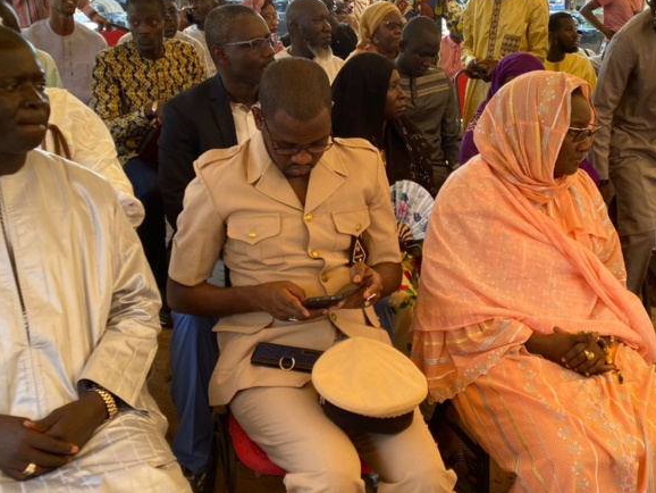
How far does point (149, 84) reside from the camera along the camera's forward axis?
4028mm

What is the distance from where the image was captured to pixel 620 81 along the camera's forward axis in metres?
3.83

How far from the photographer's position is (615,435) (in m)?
2.11

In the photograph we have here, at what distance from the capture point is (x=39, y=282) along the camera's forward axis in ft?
6.22

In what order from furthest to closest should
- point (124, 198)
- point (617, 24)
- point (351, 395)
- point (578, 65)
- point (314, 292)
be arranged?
point (617, 24) → point (578, 65) → point (124, 198) → point (314, 292) → point (351, 395)

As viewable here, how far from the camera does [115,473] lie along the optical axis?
1.77 m

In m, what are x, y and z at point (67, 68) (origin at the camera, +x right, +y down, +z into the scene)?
(-1.81, -1.24, 4.85)

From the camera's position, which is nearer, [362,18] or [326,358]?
[326,358]

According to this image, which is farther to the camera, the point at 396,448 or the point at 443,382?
the point at 443,382

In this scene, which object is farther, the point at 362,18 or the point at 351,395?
the point at 362,18

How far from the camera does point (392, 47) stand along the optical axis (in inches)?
191

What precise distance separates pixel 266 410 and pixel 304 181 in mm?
758

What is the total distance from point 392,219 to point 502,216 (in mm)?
404

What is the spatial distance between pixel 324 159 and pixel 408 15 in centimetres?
522

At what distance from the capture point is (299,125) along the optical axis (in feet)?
6.91

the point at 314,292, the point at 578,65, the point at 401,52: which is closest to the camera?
the point at 314,292

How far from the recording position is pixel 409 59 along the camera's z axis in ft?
14.0

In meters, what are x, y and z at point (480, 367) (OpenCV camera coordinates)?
(0.52, 0.41, 2.35)

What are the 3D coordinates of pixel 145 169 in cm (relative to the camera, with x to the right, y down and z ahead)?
(-102, -43, 393)

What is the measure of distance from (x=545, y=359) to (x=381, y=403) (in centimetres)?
72

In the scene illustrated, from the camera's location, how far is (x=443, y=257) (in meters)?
2.49

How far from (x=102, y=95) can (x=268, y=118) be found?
6.93 ft

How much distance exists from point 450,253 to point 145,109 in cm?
210
